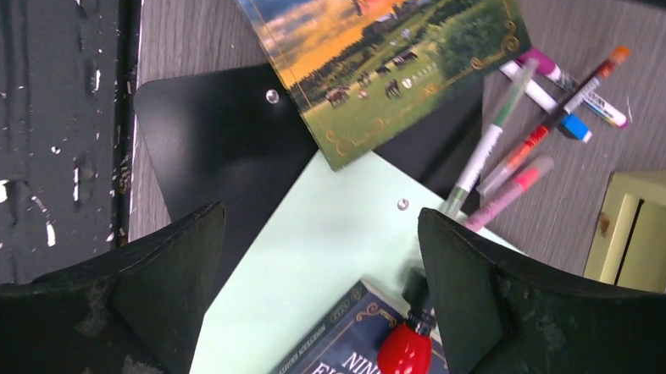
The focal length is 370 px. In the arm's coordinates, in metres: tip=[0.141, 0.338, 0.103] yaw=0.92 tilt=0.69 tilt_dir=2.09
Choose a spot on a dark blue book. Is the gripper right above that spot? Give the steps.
Dark blue book: pixel (337, 349)
Going straight down, the gripper lands at: (280, 167)
Error right in the image ≈ 0.036 m
Error up in the image ≈ -0.133 m
Image right, in the arm's axes = (cos(yaw), sin(yaw)) = (cos(0.92), sin(0.92)) = (0.606, 0.796)
Image up, in the arm's axes = (-sin(yaw), cos(yaw)) = (-0.796, 0.606)
Move = error right · image right + error up · image up = 0.036 · (0.606, 0.796) + (-0.133) · (-0.796, 0.606) = (0.128, -0.052) m
New position = tip + move = (0.141, 0.338) + (0.128, -0.052) = (0.269, 0.286) m
Distance to move = √(0.128² + (-0.052)²) = 0.138 m
Lined up (within 0.02 m)? 0.138 ≥ 0.02, so no
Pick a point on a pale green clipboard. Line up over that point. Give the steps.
Pale green clipboard: pixel (337, 236)
Going straight down, the gripper lands at: (280, 167)
Error right in the image ≈ 0.038 m
Error up in the image ≈ -0.050 m
Image right, in the arm's axes = (cos(yaw), sin(yaw)) = (cos(0.92), sin(0.92)) = (0.606, 0.796)
Image up, in the arm's axes = (-sin(yaw), cos(yaw)) = (-0.796, 0.606)
Move = error right · image right + error up · image up = 0.038 · (0.606, 0.796) + (-0.050) · (-0.796, 0.606) = (0.063, 0.000) m
New position = tip + move = (0.141, 0.338) + (0.063, 0.000) = (0.204, 0.338) m
Distance to move = √(0.063² + 0.000²) = 0.063 m
Lined up to begin with (within 0.02 m)? 0.063 ≥ 0.02, so no
